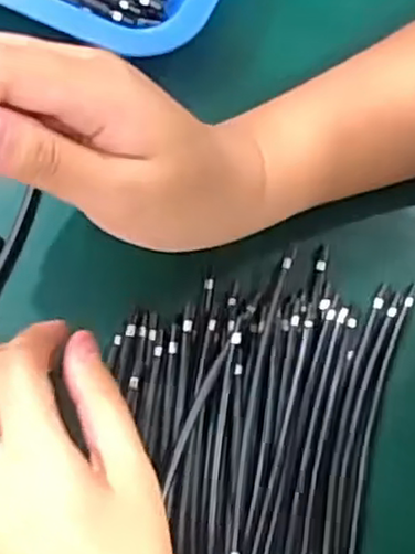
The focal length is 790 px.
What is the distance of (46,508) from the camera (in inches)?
10.49

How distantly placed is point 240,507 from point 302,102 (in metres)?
0.173

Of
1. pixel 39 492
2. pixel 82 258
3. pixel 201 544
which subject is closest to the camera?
pixel 39 492

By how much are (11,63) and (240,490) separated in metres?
0.193

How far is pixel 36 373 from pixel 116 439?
0.039 meters

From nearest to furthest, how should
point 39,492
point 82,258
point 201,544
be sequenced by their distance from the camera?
point 39,492 < point 201,544 < point 82,258

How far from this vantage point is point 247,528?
32.7 cm

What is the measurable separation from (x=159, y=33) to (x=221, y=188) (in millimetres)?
107

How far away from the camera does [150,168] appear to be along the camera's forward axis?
279 millimetres

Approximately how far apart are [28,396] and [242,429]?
100 millimetres

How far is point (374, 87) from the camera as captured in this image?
0.351 metres

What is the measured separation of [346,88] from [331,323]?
10.2 cm

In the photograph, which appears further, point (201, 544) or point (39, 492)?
point (201, 544)

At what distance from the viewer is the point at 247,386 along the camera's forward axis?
1.134 ft

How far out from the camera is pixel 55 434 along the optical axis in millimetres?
278

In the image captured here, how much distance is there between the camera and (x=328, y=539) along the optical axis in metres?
0.338

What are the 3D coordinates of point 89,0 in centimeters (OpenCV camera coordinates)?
(-5.7, -13.4, 37.9)

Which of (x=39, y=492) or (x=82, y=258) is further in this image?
(x=82, y=258)

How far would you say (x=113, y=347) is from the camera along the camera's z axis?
1.140ft

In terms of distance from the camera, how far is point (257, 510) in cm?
33.1

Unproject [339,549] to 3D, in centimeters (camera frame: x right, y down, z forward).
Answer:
(5.3, 11.2, 33.8)

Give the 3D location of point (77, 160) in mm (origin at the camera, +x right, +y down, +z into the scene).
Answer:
(-45, -40, 267)
